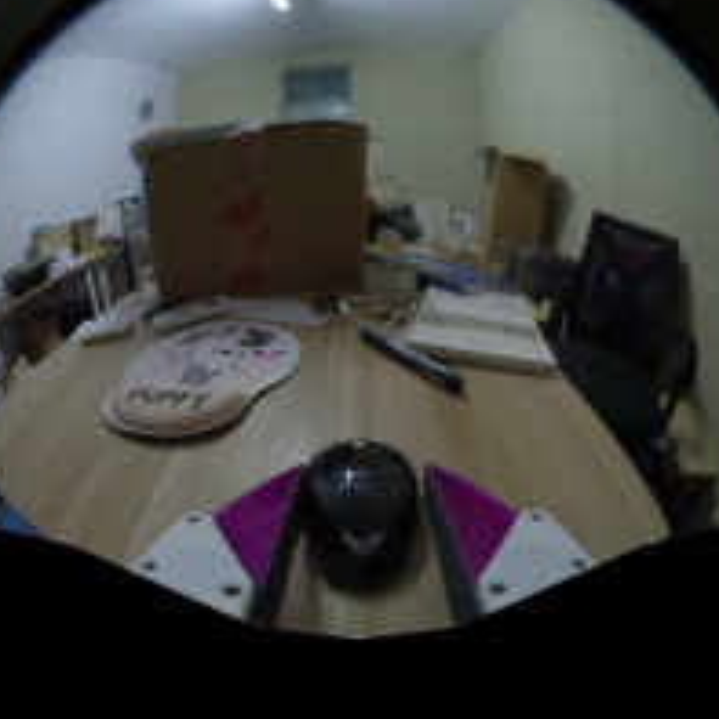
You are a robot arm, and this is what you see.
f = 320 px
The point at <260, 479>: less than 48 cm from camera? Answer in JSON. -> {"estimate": true}
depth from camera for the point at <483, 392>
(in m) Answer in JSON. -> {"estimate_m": 0.298}
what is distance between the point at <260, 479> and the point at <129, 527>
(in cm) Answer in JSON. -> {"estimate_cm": 11.0}
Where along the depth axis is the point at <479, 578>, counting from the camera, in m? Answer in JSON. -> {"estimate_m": 0.075}
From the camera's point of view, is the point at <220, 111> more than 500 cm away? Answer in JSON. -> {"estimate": false}
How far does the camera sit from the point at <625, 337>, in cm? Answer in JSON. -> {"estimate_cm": 85.2}
